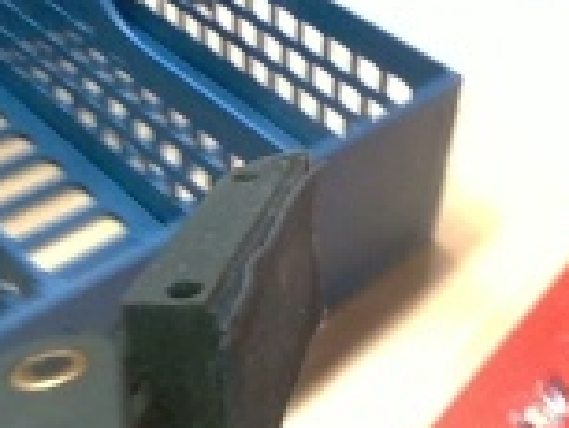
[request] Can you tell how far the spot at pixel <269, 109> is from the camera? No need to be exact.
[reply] The camera is 42 cm from the spot at pixel <269, 109>.
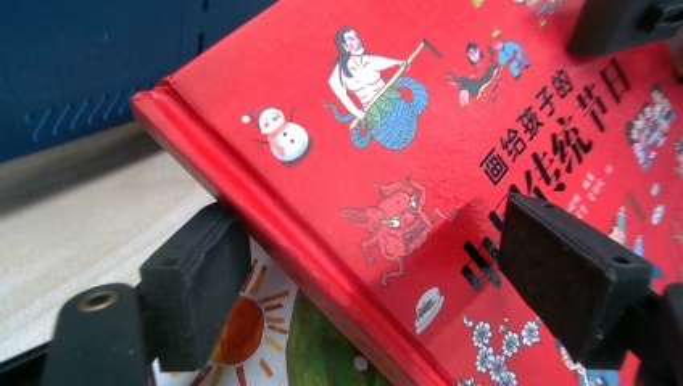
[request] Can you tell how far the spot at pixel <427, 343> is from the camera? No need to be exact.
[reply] The camera is 9 cm from the spot at pixel <427, 343>.
